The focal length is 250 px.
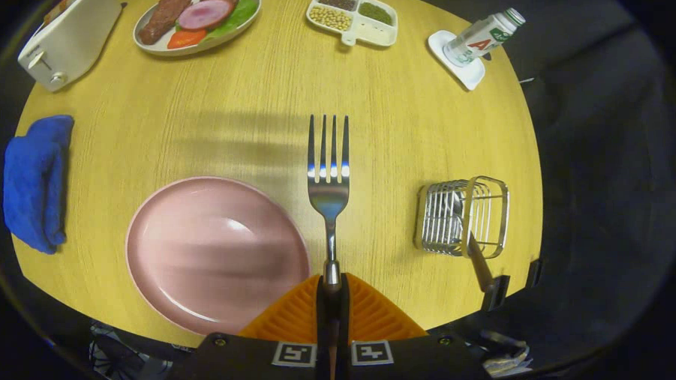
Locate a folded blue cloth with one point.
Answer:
[34, 181]

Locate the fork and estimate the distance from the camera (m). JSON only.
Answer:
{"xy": [329, 196], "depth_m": 0.136}

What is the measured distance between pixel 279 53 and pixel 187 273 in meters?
0.34

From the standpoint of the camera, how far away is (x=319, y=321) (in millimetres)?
90

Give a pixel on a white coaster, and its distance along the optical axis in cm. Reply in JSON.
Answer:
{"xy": [470, 76], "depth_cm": 39.6}

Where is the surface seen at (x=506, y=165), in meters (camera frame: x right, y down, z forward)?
(0.332, -0.053, 0.403)

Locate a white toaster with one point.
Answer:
[70, 34]

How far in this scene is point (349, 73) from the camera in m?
0.32

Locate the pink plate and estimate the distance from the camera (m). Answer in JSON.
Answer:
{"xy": [217, 252], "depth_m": 0.234}

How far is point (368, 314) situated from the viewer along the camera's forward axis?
9.6 cm

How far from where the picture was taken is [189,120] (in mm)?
247

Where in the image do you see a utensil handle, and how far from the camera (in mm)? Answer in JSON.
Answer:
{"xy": [479, 263], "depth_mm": 200}

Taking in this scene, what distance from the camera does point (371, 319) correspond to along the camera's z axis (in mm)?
91

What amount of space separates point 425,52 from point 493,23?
157mm

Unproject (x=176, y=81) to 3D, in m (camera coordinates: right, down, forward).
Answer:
(-0.214, -0.163, 0.243)

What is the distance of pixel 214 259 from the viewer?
0.761 feet

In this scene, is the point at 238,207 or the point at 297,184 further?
the point at 297,184

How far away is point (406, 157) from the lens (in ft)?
1.07

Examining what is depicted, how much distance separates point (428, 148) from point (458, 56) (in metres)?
0.26

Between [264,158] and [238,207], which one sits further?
[264,158]

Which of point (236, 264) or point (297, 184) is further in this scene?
point (297, 184)

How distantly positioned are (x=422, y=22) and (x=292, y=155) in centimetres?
45.5

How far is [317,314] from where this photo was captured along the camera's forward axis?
9.6 centimetres
